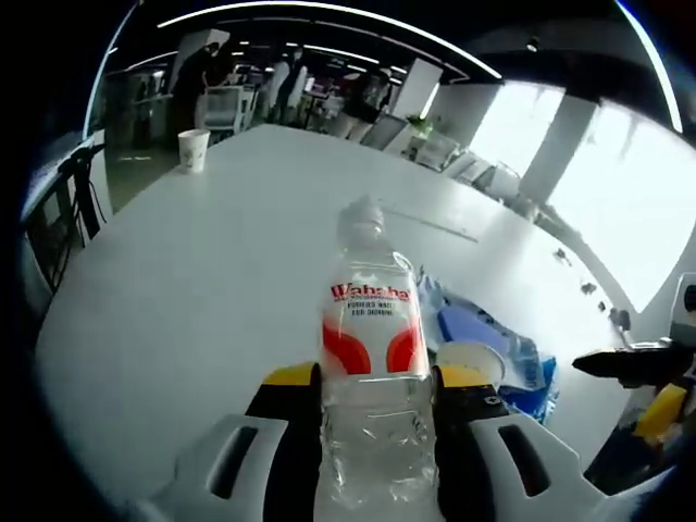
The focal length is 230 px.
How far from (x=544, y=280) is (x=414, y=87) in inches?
217.10

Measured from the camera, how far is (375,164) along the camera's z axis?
0.715 meters

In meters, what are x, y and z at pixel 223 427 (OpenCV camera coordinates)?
(-0.050, 0.054, 0.052)

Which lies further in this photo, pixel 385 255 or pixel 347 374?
pixel 385 255

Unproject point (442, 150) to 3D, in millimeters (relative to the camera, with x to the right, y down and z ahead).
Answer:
(994, -1630, 2810)

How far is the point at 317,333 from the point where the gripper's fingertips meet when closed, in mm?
98

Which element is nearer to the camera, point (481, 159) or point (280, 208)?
point (280, 208)

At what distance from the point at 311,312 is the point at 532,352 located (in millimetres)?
291

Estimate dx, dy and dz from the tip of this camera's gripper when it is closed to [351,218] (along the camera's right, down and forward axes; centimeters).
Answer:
(-1.0, -8.3, 2.6)

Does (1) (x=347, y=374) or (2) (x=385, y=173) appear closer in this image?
(1) (x=347, y=374)

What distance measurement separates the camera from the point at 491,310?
0.335 meters

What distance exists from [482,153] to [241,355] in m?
4.367

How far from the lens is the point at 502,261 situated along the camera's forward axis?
19.92 inches

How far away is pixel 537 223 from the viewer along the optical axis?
182.6cm

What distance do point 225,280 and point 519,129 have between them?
4.003 m

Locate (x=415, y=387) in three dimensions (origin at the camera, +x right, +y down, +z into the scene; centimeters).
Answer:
(1.9, 4.9, 8.5)

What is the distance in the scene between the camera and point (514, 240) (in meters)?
0.695

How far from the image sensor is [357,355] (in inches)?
3.56

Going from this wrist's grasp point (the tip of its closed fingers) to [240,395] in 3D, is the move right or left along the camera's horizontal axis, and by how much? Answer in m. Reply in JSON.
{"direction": "left", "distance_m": 0.099}

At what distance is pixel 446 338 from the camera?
0.246 m

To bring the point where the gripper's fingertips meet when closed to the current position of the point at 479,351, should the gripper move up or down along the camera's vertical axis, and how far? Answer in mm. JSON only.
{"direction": "down", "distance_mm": 21}

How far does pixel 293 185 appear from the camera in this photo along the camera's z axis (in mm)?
416

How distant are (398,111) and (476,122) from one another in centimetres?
187.9

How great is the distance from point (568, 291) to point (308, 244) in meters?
0.837

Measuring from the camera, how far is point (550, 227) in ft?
5.958

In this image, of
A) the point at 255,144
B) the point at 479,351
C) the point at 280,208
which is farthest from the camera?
the point at 255,144

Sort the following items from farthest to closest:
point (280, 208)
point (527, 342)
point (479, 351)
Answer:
point (280, 208), point (527, 342), point (479, 351)
